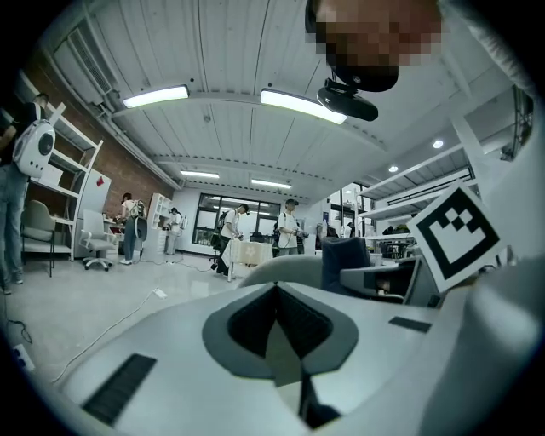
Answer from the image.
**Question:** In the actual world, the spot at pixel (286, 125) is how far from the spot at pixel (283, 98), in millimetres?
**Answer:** Close to 866 millimetres.

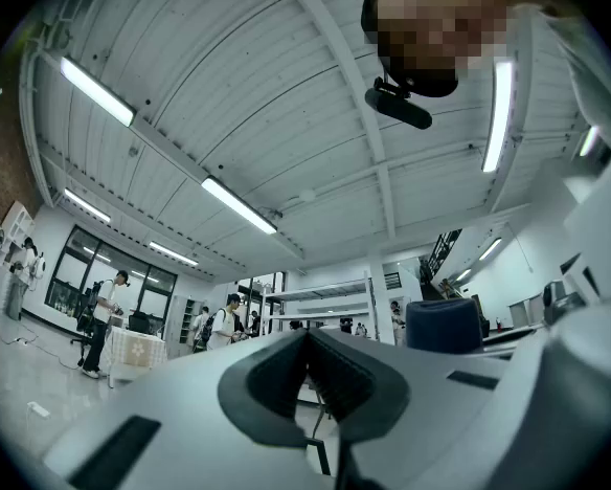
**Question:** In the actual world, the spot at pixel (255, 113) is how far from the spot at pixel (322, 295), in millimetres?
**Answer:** Close to 2990 millimetres.

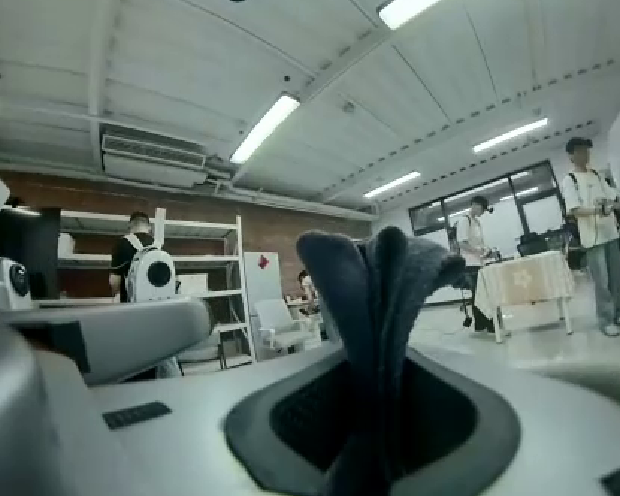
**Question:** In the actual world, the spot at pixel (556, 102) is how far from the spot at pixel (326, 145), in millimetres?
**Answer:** Close to 3650 millimetres.

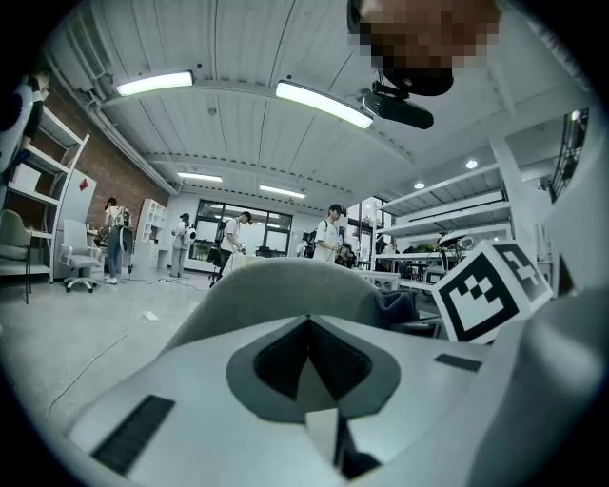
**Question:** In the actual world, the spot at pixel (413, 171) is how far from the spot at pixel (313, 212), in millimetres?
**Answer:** Close to 3726 millimetres.

